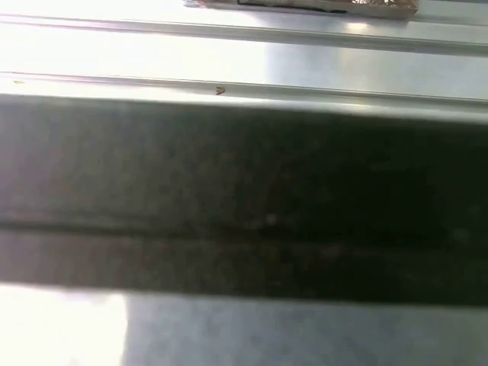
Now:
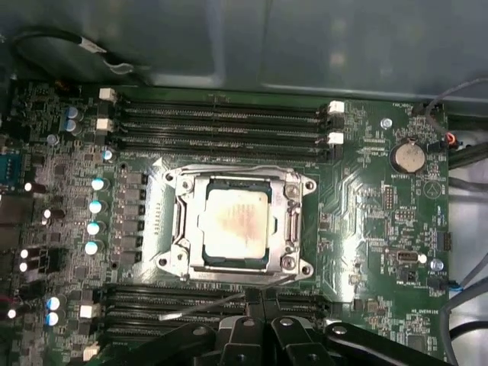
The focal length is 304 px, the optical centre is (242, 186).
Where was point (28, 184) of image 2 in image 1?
out of view
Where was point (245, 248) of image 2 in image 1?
out of view
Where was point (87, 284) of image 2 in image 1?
out of view
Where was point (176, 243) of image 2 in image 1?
out of view
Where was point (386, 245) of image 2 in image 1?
out of view
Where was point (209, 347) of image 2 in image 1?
on the gripper
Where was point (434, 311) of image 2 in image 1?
out of view
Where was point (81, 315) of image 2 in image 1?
out of view
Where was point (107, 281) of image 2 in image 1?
out of view
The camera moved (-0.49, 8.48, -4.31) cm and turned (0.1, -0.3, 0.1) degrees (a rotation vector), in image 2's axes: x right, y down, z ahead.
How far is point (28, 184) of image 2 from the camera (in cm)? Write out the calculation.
Match in image 1: out of view, so can't triangulate
Depth ≈ 19.0 cm
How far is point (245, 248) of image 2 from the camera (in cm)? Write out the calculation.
Match in image 1: out of view, so can't triangulate
Depth ≈ 19.2 cm
